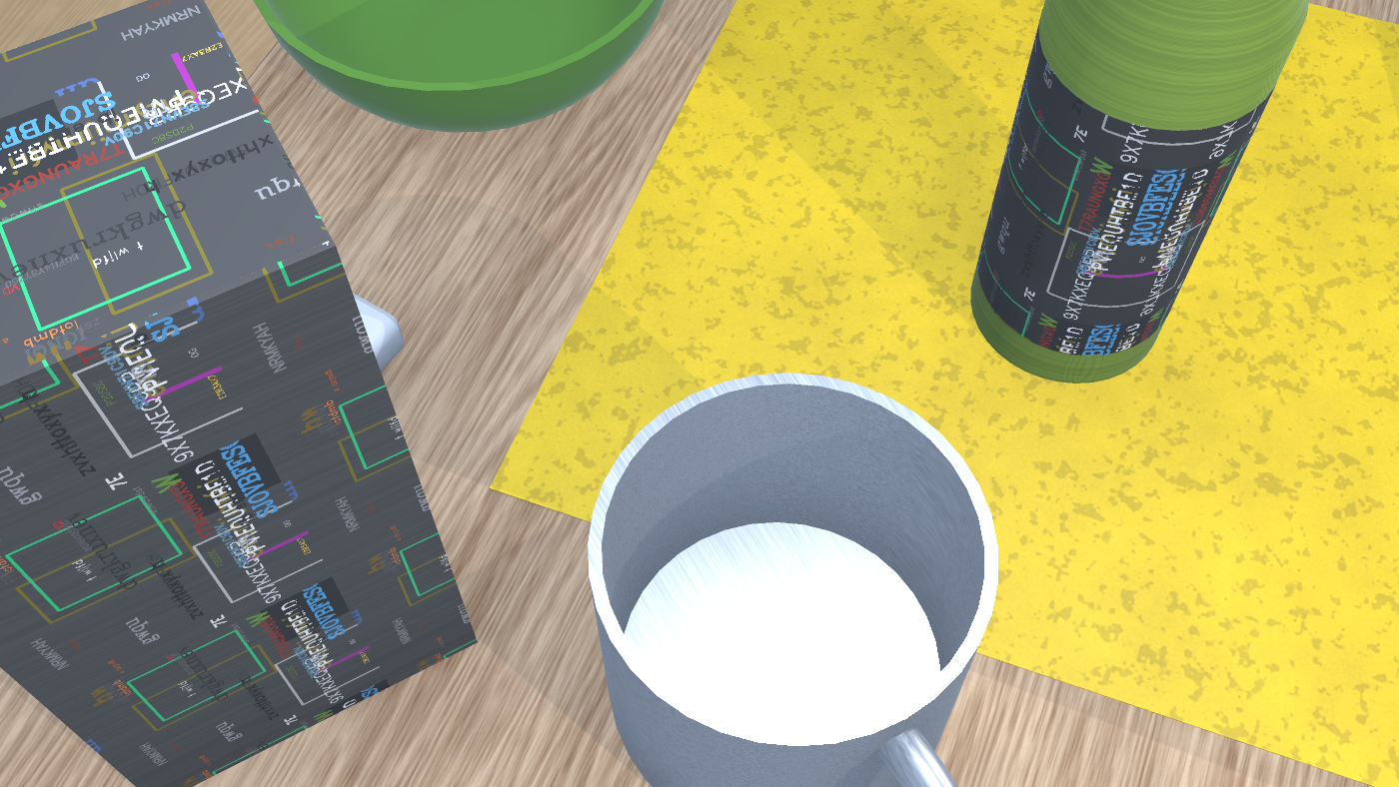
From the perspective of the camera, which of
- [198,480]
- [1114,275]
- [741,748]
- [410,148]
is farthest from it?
[410,148]

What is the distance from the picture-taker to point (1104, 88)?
333 mm

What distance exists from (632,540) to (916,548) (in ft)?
0.24

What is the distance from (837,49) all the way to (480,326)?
0.528ft

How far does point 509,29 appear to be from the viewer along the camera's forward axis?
0.50 m

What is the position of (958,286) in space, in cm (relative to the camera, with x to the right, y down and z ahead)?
(7.9, -3.3, 44.7)

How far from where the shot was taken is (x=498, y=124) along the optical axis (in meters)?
0.45

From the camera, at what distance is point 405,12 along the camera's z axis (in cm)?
50.5

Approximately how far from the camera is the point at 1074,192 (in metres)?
0.36

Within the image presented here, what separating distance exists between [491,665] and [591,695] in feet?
0.09

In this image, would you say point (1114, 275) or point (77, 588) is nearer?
point (77, 588)

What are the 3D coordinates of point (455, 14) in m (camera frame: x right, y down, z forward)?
(-0.084, -0.131, 0.505)

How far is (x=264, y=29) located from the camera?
1526 mm

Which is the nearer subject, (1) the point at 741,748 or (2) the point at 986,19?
(1) the point at 741,748

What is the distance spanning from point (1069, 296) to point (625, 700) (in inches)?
6.46

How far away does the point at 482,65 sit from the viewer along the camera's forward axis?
492mm

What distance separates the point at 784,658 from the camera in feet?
1.25

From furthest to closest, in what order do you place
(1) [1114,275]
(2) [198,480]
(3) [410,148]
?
1. (3) [410,148]
2. (1) [1114,275]
3. (2) [198,480]

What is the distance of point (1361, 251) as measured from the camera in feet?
1.49

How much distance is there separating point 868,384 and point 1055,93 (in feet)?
0.37

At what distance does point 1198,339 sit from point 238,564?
0.933 ft

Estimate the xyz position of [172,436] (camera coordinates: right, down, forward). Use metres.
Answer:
(-0.093, 0.008, 0.257)
